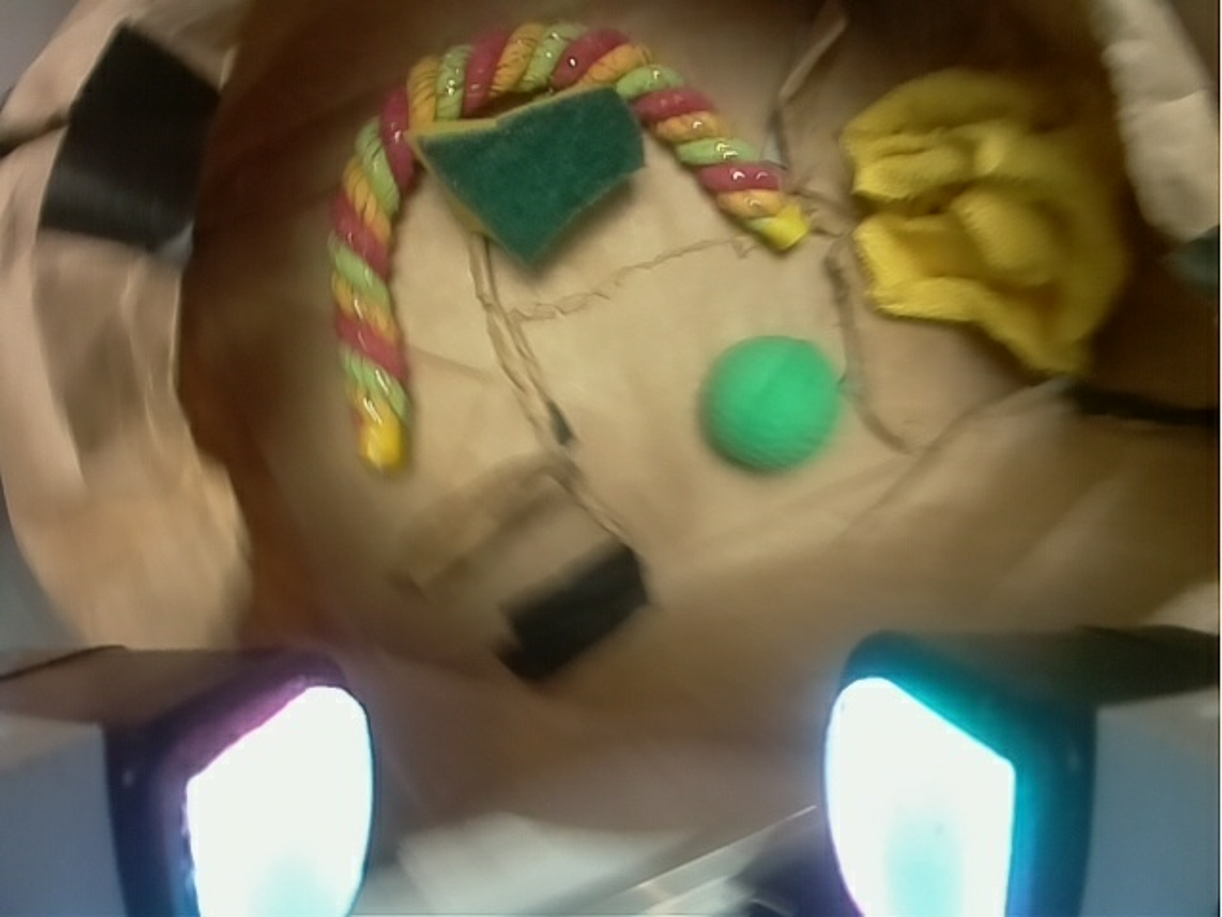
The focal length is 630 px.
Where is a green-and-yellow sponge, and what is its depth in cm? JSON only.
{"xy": [537, 172], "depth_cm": 17.0}
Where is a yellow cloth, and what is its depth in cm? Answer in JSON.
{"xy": [993, 239], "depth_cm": 16.7}
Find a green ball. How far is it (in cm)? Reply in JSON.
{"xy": [770, 402], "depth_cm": 17.7}
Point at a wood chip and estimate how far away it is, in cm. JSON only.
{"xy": [476, 530], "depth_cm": 18.6}
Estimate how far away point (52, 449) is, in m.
0.101
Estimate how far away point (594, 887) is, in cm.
22.7
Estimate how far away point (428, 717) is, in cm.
21.4
